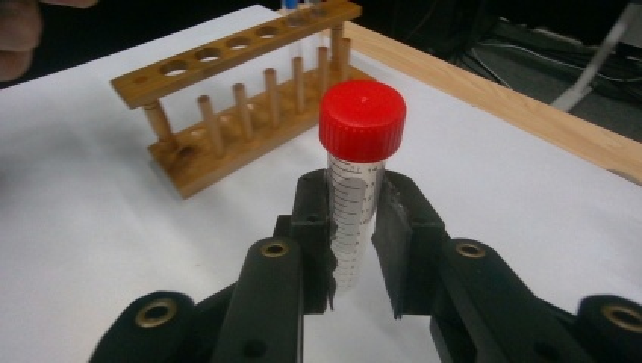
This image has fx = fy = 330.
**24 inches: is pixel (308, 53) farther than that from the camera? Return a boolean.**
false

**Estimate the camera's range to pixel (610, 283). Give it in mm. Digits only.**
225

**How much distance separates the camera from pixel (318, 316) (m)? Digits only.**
0.212

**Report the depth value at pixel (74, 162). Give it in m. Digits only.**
0.307

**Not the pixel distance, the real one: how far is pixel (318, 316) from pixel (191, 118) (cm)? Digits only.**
24.7

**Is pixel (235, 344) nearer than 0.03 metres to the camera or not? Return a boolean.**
false

